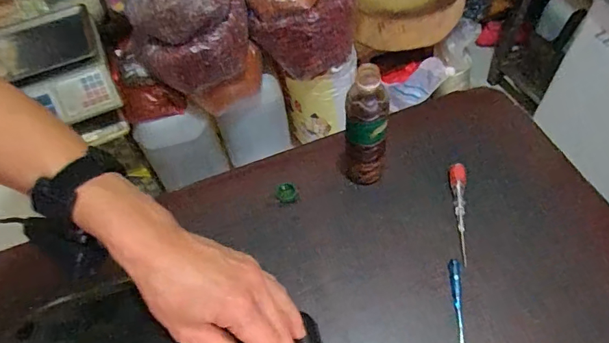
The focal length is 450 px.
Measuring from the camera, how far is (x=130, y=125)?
1.21 m

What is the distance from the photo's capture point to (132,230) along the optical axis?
0.34 m

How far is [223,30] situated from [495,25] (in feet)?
4.74

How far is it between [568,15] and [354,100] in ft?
4.35

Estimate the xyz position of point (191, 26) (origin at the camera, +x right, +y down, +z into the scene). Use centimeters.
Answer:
(-26.4, -33.8, 104.2)

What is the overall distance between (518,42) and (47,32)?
5.328ft

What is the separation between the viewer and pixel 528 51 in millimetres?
1689

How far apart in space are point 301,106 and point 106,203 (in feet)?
3.54

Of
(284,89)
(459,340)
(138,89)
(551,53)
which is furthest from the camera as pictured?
(551,53)

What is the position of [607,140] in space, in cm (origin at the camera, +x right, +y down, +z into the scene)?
(75.4, -7.7, 111.4)

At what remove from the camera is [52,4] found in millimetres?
1267

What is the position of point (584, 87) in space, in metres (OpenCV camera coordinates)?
(0.708, -0.212, 1.131)

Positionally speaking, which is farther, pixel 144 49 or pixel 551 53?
pixel 551 53

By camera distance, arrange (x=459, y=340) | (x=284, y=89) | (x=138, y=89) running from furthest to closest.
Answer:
(x=284, y=89), (x=138, y=89), (x=459, y=340)

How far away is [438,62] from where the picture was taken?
4.848 feet

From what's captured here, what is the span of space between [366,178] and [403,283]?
17.2 cm

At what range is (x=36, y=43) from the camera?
1.19 metres

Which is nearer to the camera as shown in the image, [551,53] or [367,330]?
[367,330]

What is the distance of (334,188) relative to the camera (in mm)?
714

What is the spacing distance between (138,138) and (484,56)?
5.554ft

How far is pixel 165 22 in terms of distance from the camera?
102.4cm

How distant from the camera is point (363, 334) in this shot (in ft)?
1.97
